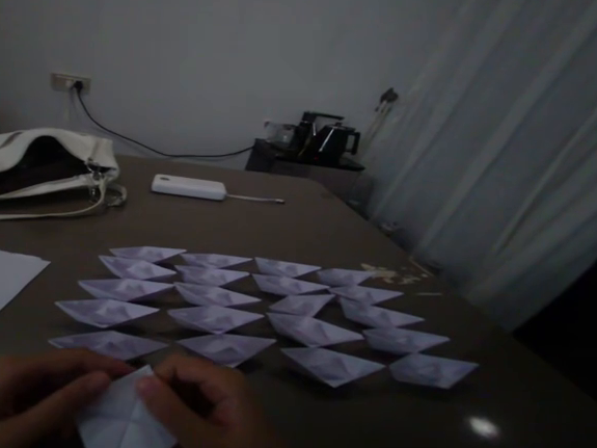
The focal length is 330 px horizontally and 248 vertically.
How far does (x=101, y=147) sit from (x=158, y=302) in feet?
1.31

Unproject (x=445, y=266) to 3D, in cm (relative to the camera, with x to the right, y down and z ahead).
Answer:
(43.7, 17.4, 130.3)

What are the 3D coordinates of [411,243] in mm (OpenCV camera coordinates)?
(389, 89, 1460)

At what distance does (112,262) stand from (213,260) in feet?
0.41

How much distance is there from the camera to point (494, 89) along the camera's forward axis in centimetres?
128.4

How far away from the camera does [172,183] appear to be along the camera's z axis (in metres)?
0.61

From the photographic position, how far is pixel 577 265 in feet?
3.49

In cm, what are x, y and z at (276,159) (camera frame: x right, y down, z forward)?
(-8.7, -33.1, 131.0)

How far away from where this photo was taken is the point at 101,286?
307 mm

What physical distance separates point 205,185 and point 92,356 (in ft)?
1.65

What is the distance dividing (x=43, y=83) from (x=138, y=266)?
4.166 feet

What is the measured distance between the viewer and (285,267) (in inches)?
17.89

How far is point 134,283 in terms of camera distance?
32.5cm

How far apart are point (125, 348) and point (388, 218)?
144.0 centimetres

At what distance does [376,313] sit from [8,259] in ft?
1.39

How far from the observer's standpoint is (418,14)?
56.87 inches

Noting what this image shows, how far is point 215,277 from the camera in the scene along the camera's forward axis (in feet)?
1.27

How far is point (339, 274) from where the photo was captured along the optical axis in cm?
48.8
